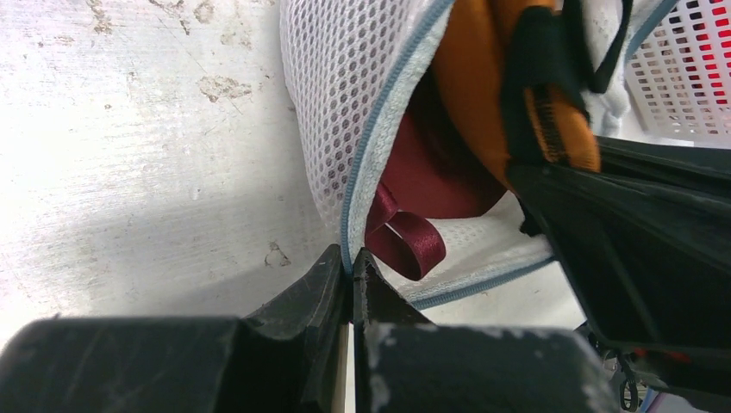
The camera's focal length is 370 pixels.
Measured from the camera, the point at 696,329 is 4.7 inches away.
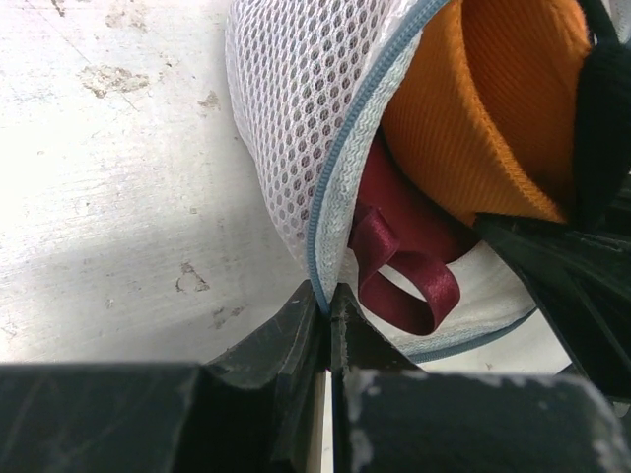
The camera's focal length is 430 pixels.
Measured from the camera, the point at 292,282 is 7.7 inches away.
